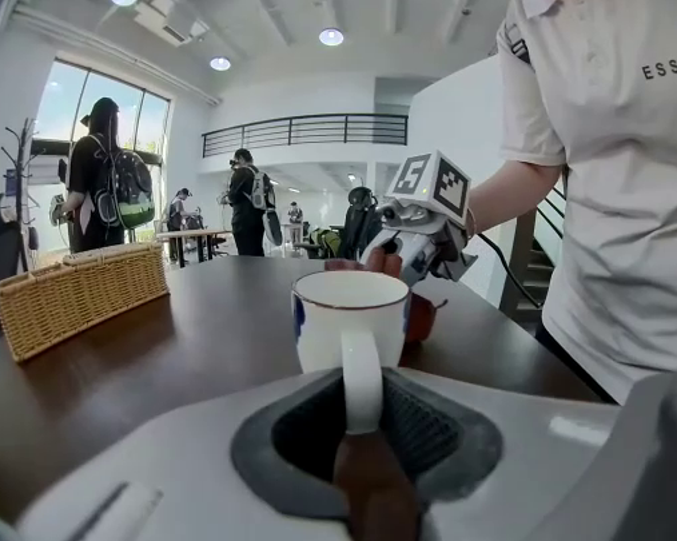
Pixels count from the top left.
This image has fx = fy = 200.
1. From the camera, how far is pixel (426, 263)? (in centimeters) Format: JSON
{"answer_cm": 20.7}
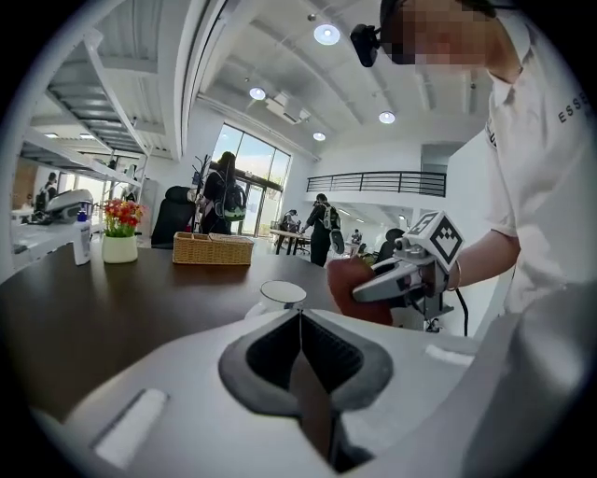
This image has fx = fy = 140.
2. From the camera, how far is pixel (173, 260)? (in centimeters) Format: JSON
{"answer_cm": 39.7}
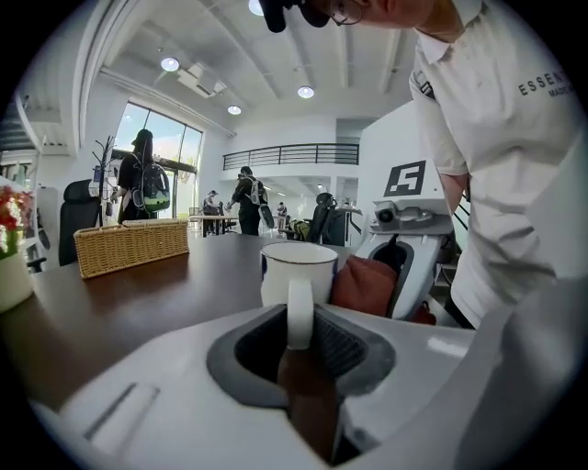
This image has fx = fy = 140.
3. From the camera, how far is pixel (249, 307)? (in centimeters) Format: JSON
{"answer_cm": 17.5}
